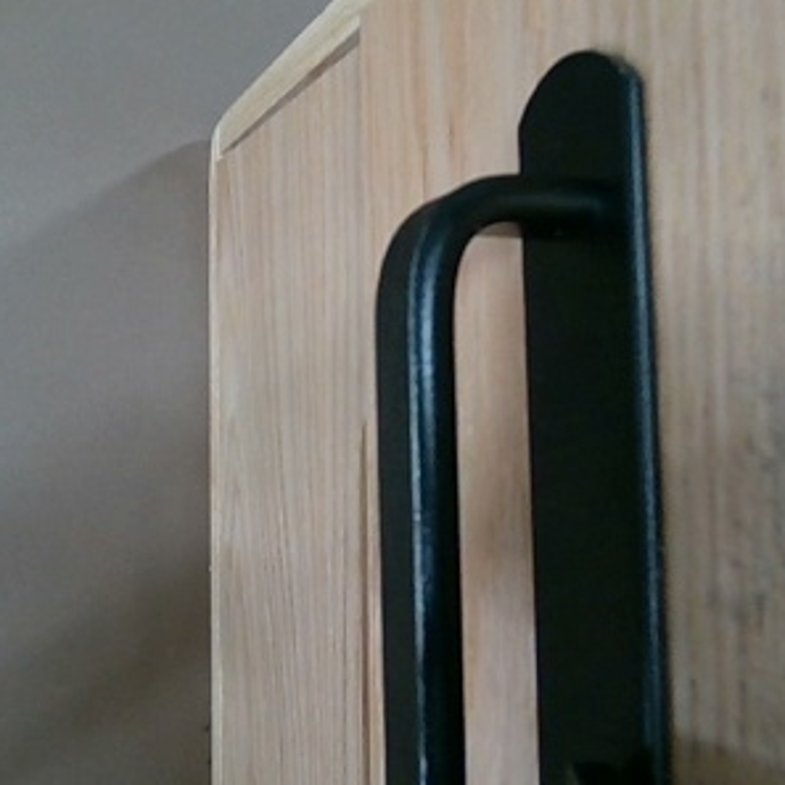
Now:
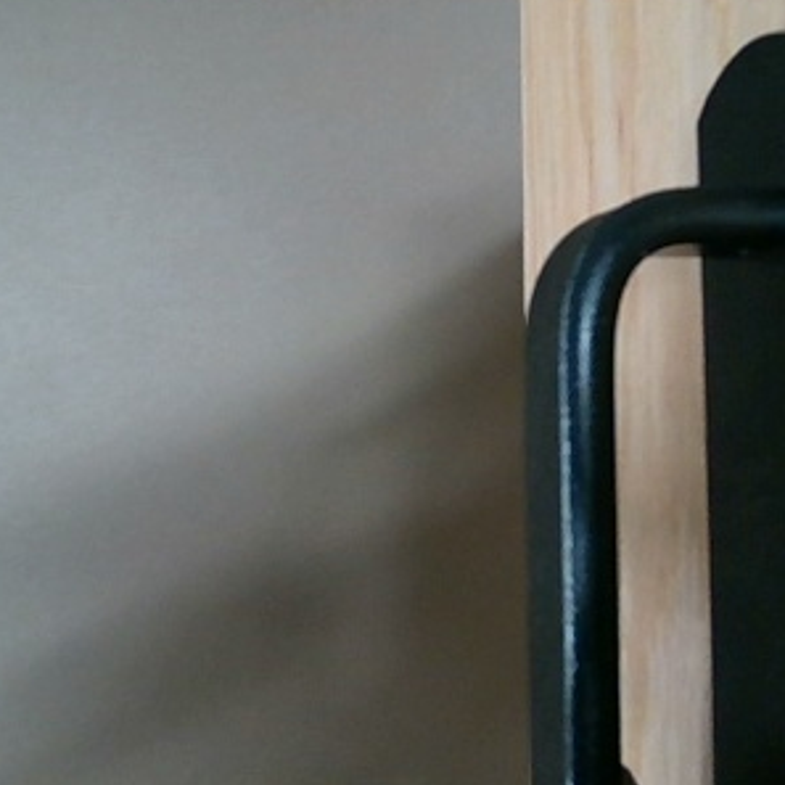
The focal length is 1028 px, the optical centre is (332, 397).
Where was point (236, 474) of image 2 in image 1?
out of view
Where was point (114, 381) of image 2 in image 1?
out of view
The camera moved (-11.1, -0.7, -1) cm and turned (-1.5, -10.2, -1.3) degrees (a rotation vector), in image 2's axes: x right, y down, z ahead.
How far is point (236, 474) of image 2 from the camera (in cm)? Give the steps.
In image 1: out of view, so can't triangulate
Estimated depth ≈ 36.0 cm
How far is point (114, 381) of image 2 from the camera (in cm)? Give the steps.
In image 1: out of view, so can't triangulate
Estimated depth ≈ 35.1 cm
